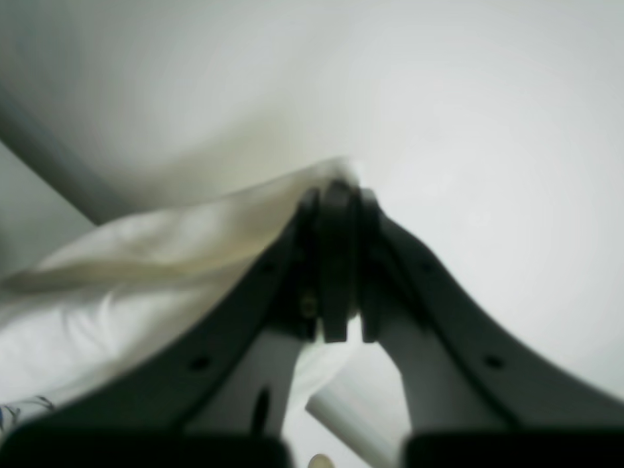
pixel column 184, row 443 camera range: 4 cm
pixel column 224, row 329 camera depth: 7 cm
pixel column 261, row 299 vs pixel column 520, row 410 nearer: Pixel column 520, row 410
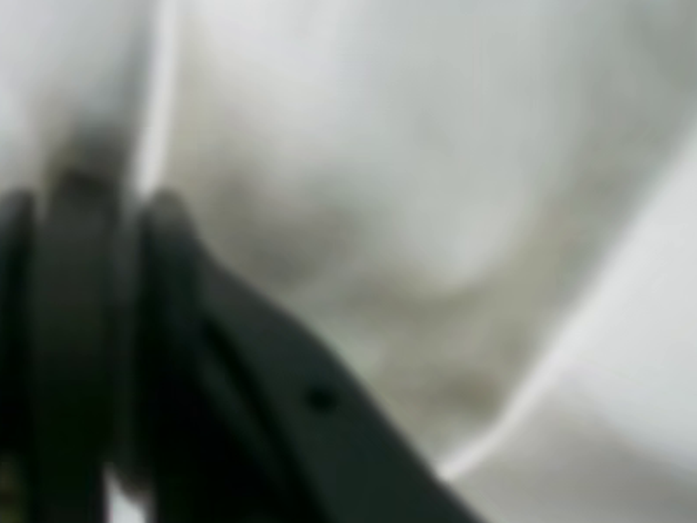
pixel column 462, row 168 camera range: 12 cm
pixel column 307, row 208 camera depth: 12 cm
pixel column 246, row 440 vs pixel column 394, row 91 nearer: Pixel column 246, row 440
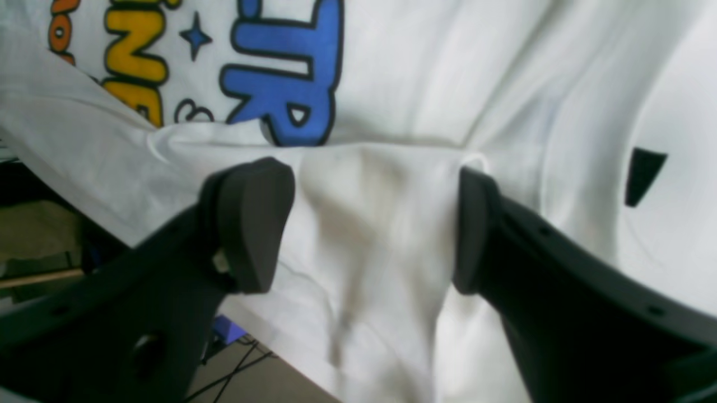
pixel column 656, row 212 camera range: 11 cm
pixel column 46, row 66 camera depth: 23 cm
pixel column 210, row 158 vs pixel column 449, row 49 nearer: Pixel column 449, row 49
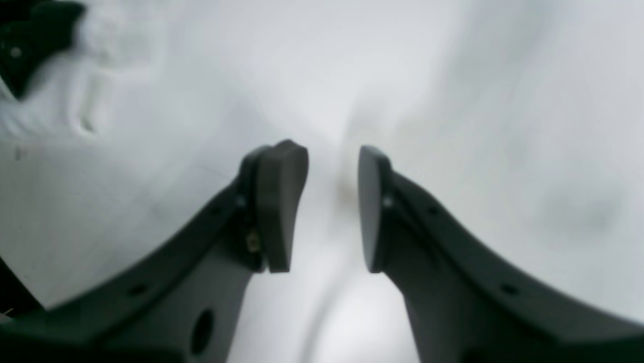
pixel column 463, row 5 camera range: 19 cm
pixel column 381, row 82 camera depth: 20 cm
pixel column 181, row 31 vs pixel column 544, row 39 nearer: Pixel column 544, row 39
